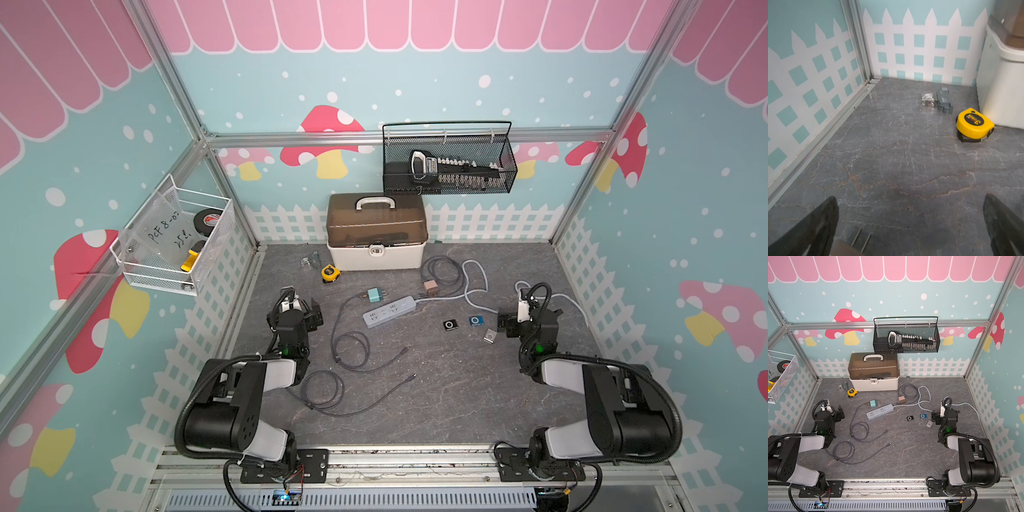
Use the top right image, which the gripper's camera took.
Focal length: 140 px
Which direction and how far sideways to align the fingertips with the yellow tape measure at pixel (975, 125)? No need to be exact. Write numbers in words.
eleven centimetres to the right
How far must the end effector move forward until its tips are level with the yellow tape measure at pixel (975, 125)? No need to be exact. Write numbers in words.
sixteen centimetres
